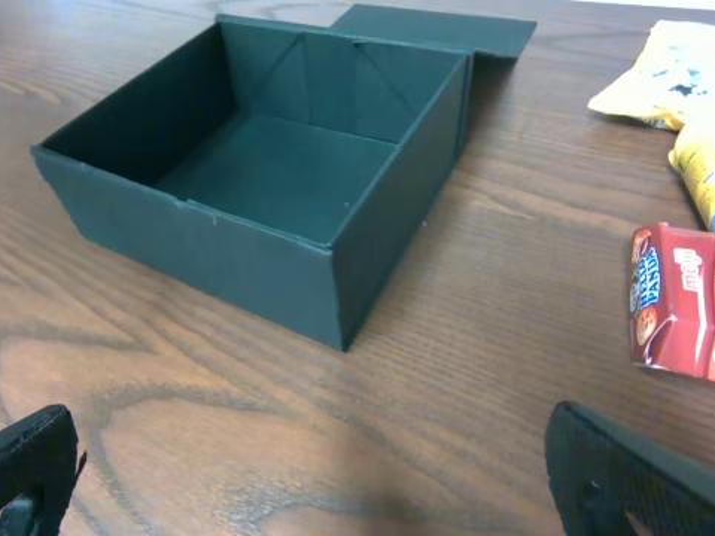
what correction lines the end effector up with the yellow snack bag @ (706, 66)? horizontal and vertical
Answer in cm. Just the number. Count right and up as positive. 28.3, 5.9
How long is a straight line from the fingertips to the red carton @ (706, 282) (cm)? Just the number. 20.6
If the end effector travels 40 cm straight along where it's pointed, does it stop short of the yellow snack bag @ (706, 66)? Answer yes or no. no
